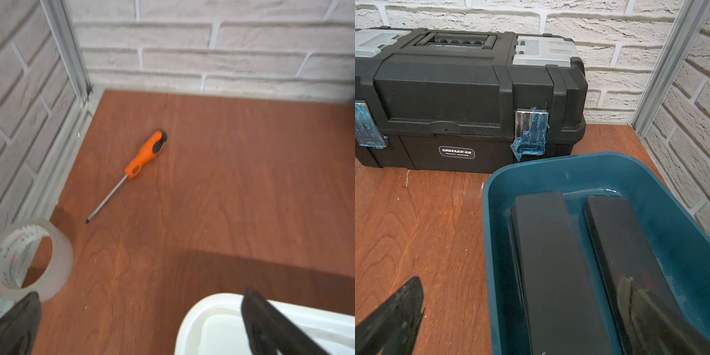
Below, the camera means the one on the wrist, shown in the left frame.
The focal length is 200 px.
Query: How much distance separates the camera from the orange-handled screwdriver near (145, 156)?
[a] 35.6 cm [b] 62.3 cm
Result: [a] 35.6 cm
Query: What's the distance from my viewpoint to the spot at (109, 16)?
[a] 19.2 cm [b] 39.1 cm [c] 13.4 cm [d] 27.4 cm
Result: [b] 39.1 cm
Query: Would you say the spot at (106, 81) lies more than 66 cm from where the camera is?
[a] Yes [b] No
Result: [b] No
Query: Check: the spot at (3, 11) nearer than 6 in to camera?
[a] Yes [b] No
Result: [b] No
